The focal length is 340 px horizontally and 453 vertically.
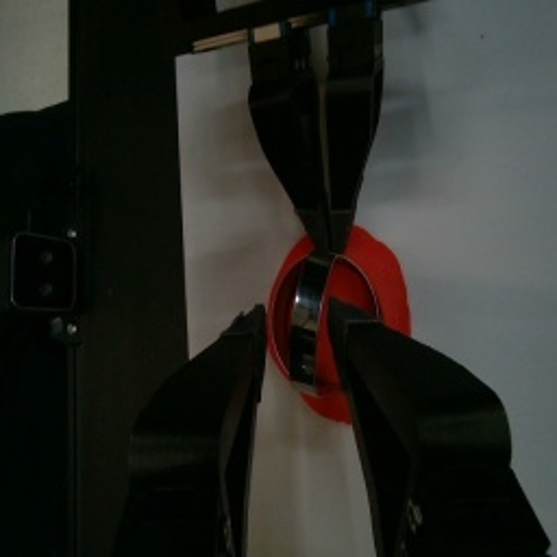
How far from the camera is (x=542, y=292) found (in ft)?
0.60

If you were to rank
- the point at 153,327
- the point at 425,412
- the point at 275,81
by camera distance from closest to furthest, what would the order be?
1. the point at 425,412
2. the point at 275,81
3. the point at 153,327

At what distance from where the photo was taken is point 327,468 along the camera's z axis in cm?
20.8

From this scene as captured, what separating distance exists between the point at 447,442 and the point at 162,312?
0.718ft

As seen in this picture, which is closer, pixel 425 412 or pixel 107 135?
pixel 425 412

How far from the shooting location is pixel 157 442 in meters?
0.07

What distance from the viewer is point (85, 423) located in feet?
0.87

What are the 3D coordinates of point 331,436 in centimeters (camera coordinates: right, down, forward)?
(3.4, 7.2, 20.9)

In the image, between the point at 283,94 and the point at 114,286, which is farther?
the point at 114,286

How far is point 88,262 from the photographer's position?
0.28 m

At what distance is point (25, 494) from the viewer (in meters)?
0.28

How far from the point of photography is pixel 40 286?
0.868 ft

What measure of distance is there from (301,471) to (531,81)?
21.8cm

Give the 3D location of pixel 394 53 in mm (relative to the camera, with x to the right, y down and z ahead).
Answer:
(76, -108, 217)

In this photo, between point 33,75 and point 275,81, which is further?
point 33,75

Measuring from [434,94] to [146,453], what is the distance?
21.6 centimetres

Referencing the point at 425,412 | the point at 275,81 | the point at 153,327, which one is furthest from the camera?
the point at 153,327

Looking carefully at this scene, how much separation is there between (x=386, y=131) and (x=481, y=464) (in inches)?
6.95

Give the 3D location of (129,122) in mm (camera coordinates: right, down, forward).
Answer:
(-120, -96, 277)

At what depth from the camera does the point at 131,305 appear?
261 mm

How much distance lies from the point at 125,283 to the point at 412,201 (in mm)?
213

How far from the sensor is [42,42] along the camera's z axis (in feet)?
1.04

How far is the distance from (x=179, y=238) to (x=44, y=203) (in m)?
0.14
